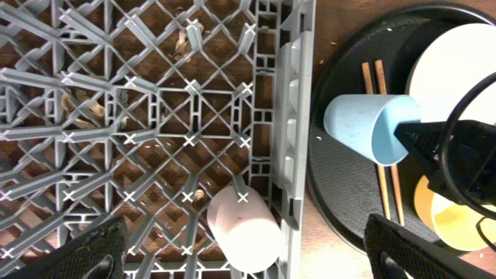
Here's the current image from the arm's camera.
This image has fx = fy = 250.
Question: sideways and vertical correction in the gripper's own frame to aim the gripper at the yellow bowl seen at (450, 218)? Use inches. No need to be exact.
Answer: Right 12 in, down 8 in.

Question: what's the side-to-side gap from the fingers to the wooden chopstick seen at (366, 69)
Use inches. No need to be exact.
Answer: Right 6 in.

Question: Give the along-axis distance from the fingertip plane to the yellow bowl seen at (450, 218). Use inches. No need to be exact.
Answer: About 8 in.

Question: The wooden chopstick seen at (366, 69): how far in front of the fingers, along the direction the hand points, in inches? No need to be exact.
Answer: About 11 in.

